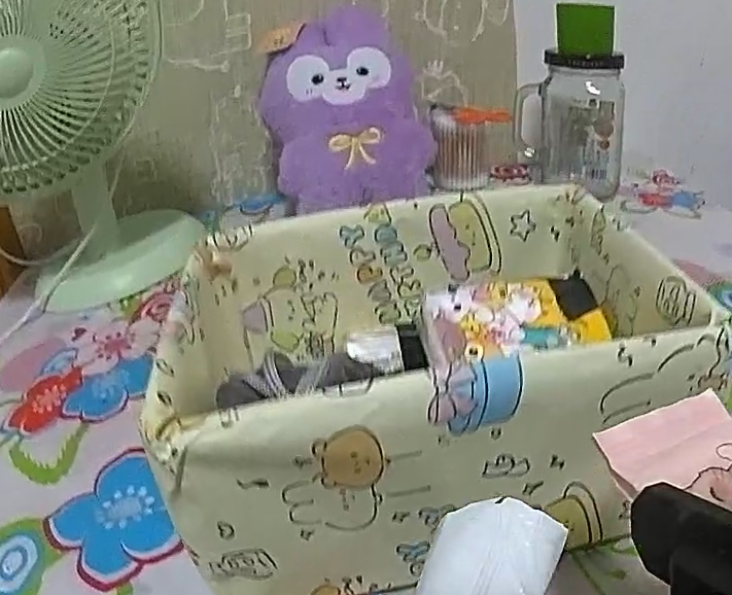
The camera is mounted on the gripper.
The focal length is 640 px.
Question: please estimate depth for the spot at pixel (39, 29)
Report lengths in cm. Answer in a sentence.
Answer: It's roughly 36.5 centimetres from the lens.

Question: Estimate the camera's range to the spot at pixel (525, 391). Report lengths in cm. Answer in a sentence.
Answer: It's about 17.7 centimetres away.

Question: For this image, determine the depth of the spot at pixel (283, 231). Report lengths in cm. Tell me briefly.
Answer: Depth: 30.4 centimetres.

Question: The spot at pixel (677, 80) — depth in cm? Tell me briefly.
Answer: 64.8 centimetres.

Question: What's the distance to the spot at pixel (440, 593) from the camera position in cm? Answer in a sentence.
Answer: Its depth is about 10.4 centimetres.

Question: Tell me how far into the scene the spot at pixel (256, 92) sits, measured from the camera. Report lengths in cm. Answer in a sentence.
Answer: The depth is 62.1 centimetres.

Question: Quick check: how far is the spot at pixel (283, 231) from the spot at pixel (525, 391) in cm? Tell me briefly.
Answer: Best guess: 16.4 centimetres.

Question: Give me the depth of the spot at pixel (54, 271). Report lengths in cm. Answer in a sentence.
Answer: I'd estimate 53.9 centimetres.

